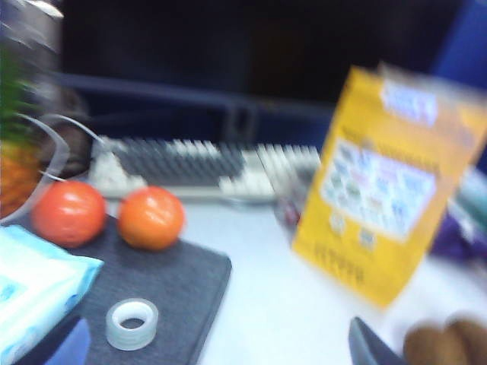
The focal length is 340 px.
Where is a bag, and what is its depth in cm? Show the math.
Position in the image: (384, 191)
Edges: (321, 158), (446, 204)
Span in pixels = sqrt((446 - 321)^2 + (204 - 158)^2) = 133 px
True span ≈ 14.7 cm
Distance = focal length * true span / span in pixels = 340 * 14.7 / 133 = 37.6 cm
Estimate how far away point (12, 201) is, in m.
0.43
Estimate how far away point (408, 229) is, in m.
0.40
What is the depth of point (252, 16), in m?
0.49
